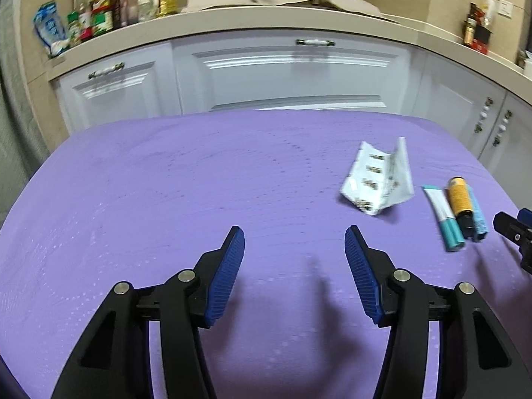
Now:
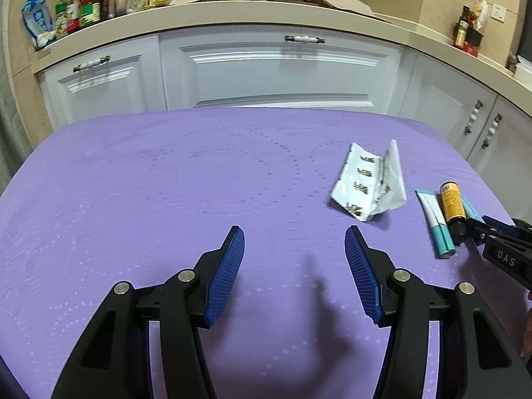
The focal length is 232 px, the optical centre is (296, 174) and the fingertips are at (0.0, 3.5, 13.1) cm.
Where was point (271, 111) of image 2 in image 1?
[284, 113]
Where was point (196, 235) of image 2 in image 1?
[211, 230]
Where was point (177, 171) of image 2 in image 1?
[194, 171]
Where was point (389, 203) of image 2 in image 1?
[397, 197]
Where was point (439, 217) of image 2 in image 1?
[447, 211]
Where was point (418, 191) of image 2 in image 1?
[425, 187]
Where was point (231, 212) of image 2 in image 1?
[245, 208]
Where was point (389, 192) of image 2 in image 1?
[398, 187]
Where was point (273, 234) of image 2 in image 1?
[283, 229]
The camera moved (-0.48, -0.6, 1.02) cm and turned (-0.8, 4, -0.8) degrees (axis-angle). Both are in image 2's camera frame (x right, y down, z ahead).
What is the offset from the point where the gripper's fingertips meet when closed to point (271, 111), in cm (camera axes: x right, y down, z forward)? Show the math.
Match in image 1: (284, 113)
Lens distortion: small
With the camera's turn undone = (284, 113) rotated by (0.8, -4, 0.8) degrees = (268, 109)
Shift in x = 268 - 271 = -3 px, too small to triangulate
Depth by eye ≈ 34.4 cm
Right of the camera ≈ -3.8 cm
Down from the camera ≈ -9.7 cm
Offset = (right, down, depth) - fingertips = (-3.8, -9.7, 34.4) - (0.0, 3.5, 13.1) = (-3.8, -13.2, 21.3) cm
Would the fingertips close on that exact spot? no
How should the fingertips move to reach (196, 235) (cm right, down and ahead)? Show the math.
Match in image 1: (211, 230)
Lens distortion: too large to triangulate
Depth by eye ≈ 17.0 cm
Right of the camera ≈ -8.1 cm
Down from the camera ≈ 4.9 cm
Offset = (right, down, depth) - fingertips = (-8.1, 4.9, 17.0) - (0.0, 3.5, 13.1) = (-8.1, 1.4, 3.9) cm
Would the fingertips close on that exact spot? no
